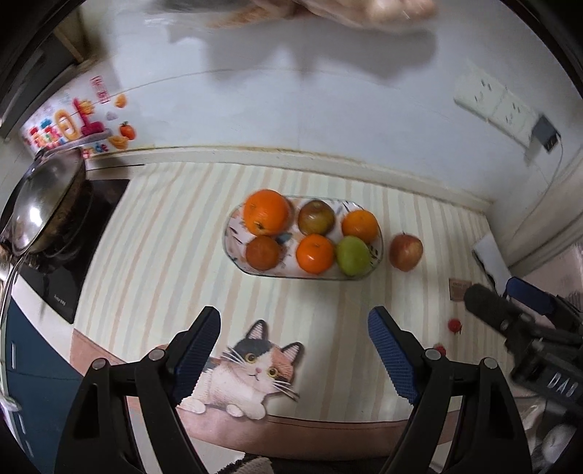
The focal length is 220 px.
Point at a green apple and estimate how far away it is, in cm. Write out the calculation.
Position in the image: (353, 255)
Opposite edges: (347, 236), (358, 275)
Size in the image = sqrt((358 - 347)^2 + (275 - 236)^2) = 41 px
Actual size ≈ 6.1 cm
Distance from the camera = focal length * actual size / size in the image = 220 * 6.1 / 41 = 32.7 cm
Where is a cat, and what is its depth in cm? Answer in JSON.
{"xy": [254, 369], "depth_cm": 29.8}
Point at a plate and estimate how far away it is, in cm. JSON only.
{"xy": [235, 237], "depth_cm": 37.9}
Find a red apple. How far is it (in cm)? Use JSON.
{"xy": [405, 252], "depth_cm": 33.3}
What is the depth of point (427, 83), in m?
0.241
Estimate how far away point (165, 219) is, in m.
0.411
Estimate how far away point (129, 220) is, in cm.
40.8
